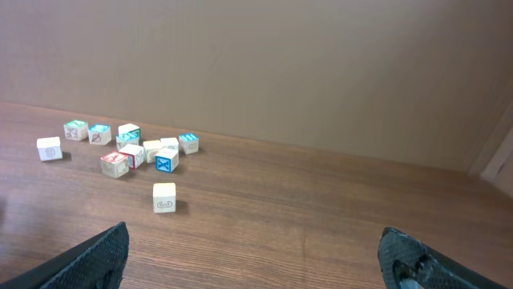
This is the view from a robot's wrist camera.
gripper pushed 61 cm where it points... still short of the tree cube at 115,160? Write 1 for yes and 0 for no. 0
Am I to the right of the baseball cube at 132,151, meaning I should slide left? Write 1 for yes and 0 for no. 1
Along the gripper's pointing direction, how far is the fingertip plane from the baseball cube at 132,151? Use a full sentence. Counting only the direction the gripper points, the baseball cube at 132,151 is ahead of the jaw tips by 33.1 cm.
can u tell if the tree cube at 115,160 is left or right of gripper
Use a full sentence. To reach the tree cube at 115,160, the hand has to go left.
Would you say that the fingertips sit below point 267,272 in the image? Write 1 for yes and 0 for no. 0.
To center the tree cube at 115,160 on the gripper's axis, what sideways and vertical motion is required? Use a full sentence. In the gripper's own frame, pointing the fingers straight at the tree cube at 115,160 calls for a shift of 22.7 cm to the left and 12.8 cm down.
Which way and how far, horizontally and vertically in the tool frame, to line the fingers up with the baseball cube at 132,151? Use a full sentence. Aligning the claw with the baseball cube at 132,151 in the gripper's frame takes 21.4 cm to the left and 12.8 cm down.
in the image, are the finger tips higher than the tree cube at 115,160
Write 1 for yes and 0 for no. 0.
